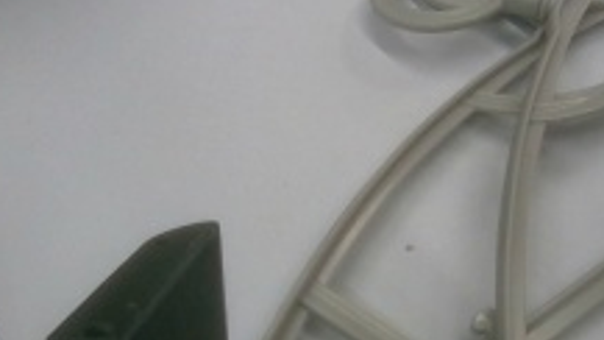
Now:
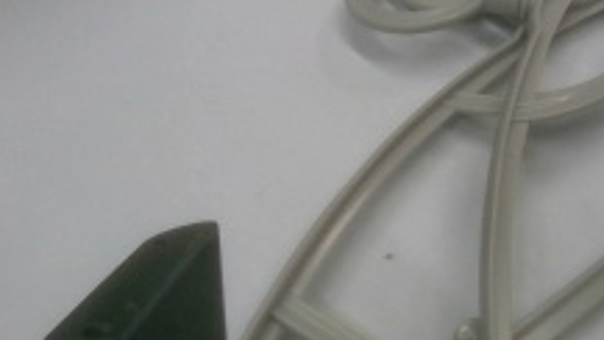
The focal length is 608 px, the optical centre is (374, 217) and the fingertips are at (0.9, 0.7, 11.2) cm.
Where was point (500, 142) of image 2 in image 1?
[518, 142]
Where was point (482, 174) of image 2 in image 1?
[500, 171]
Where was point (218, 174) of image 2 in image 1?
[244, 166]
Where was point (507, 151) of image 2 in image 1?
[525, 151]
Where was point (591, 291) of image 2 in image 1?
[601, 285]
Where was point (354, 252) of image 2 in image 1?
[377, 243]
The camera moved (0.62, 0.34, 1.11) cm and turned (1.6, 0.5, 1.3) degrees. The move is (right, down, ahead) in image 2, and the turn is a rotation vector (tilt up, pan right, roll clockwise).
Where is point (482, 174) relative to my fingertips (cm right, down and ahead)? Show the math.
In image 1: (500, 171)
Lens distortion: small
Corrected for the turn = (500, 171) rotated by (-1.6, -0.5, -1.3) degrees = (493, 185)
Shift in x = 493 - 482 = 11 px
Pixels from centre = 493 - 374 = 119 px
Depth = (focal length * move right - pixels from centre * move ahead) / shift = (608 * 0.62 - 119 * 1.11) / 11 = (376.96 - 132.09) / 11 = 244.87 / 11 = 22.3 cm
Right of the camera = (x - centre x) * depth / focal length = (482 - 374) * 22.3 / 608 = 4.0 cm
Down from the camera = (y - centre y) * depth / focal length = (174 - 217) * 22.3 / 608 = -1.6 cm
Offset = (right, down, depth) - fingertips = (4.0, -1.6, 22.3) - (0.9, 0.7, 11.2) = (3.1, -2.3, 11.1) cm
Would closing now pinch that exact spot? no
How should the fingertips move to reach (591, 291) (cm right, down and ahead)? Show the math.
In image 1: (601, 285)
Lens distortion: small
Corrected for the turn = (601, 285) rotated by (-1.6, -0.5, -1.3) degrees = (597, 297)
Shift in x = 597 - 591 = 6 px, too small to triangulate
Depth ~ 18.6 cm
Right of the camera = (x - centre x) * depth / focal length = (591 - 374) * 18.6 / 608 = 6.6 cm
Down from the camera = (y - centre y) * depth / focal length = (291 - 217) * 18.6 / 608 = 2.3 cm
Offset = (right, down, depth) - fingertips = (6.6, 2.3, 18.6) - (0.9, 0.7, 11.2) = (5.7, 1.6, 7.4) cm
Would closing now pinch that exact spot? no
